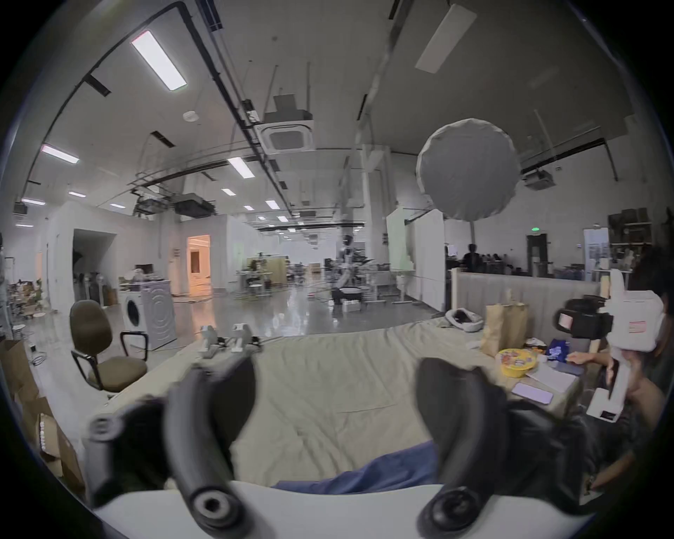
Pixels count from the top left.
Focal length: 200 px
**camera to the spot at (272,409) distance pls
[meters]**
0.54 metres

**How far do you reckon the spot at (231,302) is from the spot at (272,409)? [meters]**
5.41 metres

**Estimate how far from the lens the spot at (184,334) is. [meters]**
2.40 metres

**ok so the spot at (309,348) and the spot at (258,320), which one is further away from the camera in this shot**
the spot at (258,320)

